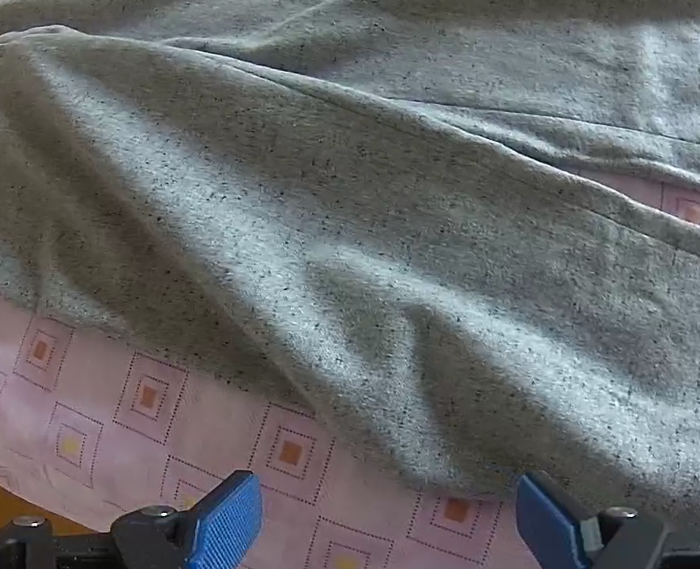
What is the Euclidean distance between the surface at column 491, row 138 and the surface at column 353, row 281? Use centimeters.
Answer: Approx. 10.1 cm
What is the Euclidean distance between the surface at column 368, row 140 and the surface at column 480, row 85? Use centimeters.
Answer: Approx. 7.4 cm
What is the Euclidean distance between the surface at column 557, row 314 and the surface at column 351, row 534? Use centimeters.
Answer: Approx. 13.5 cm
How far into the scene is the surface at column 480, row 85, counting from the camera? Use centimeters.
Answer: Approx. 30.4 cm
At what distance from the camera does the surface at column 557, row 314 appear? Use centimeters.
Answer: Approx. 25.4 cm
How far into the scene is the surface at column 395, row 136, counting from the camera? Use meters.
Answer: Approx. 0.284 m
